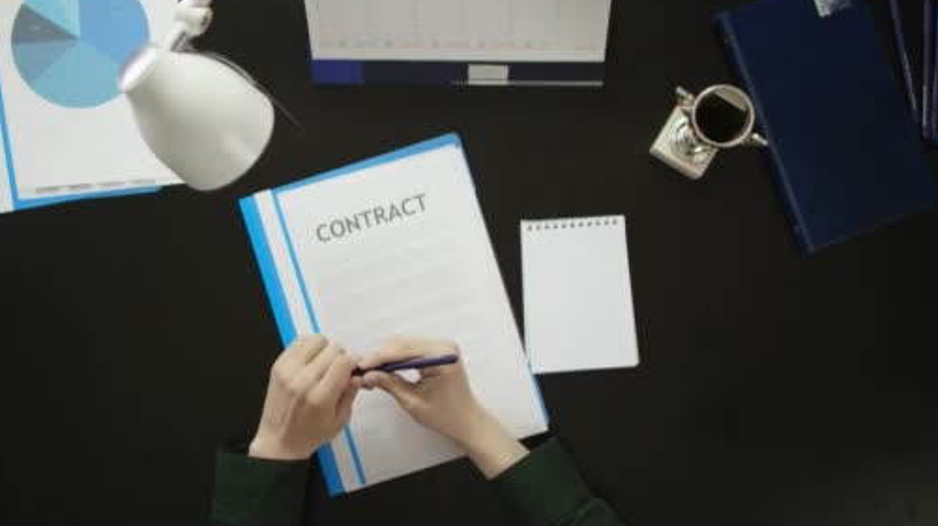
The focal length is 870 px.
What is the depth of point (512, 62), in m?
0.814
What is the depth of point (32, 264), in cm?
83.5
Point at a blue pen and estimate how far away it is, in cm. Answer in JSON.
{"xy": [925, 60], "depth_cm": 83.2}
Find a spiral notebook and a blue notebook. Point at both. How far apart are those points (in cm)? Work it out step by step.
Spiral notebook: at (455, 19), depth ≈ 79.1 cm
Blue notebook: at (828, 111), depth ≈ 82.1 cm
Offset across the image ≈ 36.1 cm
Depth offset = 82.1 - 79.1 = 3.0 cm
Straight-line distance = √(offset across the image² + depth offset²) = √(36.1² + 3.0²) = 36.2 cm
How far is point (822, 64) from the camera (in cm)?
82.4
